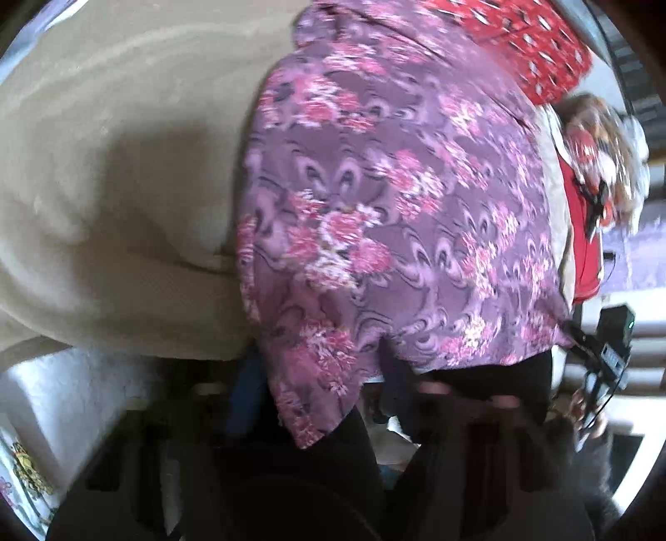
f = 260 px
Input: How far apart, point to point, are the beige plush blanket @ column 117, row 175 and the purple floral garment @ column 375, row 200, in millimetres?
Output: I get 161 millimetres.
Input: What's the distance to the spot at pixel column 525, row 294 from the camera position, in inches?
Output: Looks like 8.2 inches.
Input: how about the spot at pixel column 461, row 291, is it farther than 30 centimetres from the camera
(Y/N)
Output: N
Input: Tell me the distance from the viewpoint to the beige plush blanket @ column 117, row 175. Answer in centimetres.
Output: Roughly 10.9 centimetres.
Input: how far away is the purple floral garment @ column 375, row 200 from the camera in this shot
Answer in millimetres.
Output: Its depth is about 150 millimetres.
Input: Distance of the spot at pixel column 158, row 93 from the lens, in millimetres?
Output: Depth: 114 millimetres.
